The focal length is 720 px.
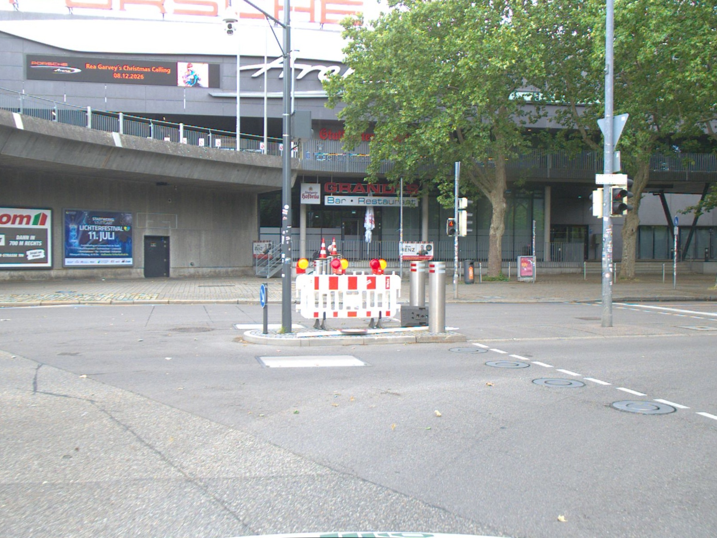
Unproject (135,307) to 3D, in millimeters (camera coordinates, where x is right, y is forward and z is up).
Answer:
(-6953, 22350, -1146)

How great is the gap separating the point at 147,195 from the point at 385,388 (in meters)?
31.3

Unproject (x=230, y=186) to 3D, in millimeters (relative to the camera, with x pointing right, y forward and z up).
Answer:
(-6832, 38404, 4214)

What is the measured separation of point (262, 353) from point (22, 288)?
69.5 feet

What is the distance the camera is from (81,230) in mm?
34907

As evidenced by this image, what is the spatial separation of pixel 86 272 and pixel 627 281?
86.2 ft

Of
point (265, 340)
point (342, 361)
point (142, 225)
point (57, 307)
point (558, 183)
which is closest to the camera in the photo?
point (342, 361)

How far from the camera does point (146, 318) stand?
58.6 ft

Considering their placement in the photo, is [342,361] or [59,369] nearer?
[59,369]

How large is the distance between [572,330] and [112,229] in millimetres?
27006

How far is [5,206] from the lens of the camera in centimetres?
3233

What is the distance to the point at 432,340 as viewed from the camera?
13344mm

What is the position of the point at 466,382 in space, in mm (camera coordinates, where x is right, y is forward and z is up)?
(1401, 9474, -1406)

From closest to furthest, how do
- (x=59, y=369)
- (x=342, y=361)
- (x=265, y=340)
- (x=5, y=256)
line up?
(x=59, y=369), (x=342, y=361), (x=265, y=340), (x=5, y=256)

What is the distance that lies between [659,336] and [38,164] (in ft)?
84.0

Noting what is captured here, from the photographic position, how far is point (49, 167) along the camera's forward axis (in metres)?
30.8

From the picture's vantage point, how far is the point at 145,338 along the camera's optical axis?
13.6 m

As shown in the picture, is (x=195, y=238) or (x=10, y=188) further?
(x=195, y=238)

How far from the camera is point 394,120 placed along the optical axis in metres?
33.8

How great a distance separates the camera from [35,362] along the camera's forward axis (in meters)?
10.4

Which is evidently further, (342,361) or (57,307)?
(57,307)

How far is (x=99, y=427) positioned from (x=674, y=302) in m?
22.9

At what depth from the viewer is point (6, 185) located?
1278 inches
